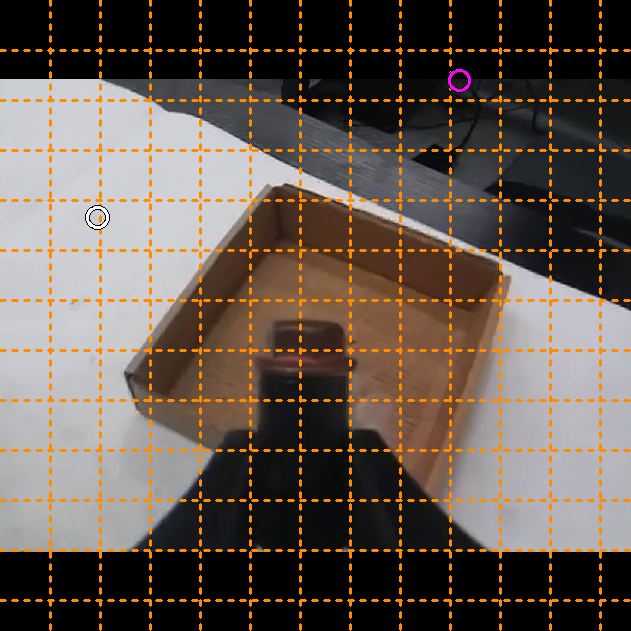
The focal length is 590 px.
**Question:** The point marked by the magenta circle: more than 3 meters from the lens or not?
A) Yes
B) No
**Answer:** B

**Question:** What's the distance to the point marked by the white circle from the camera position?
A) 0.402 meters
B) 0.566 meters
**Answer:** A

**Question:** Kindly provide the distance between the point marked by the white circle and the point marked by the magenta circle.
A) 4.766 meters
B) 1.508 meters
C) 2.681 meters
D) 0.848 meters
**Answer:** B

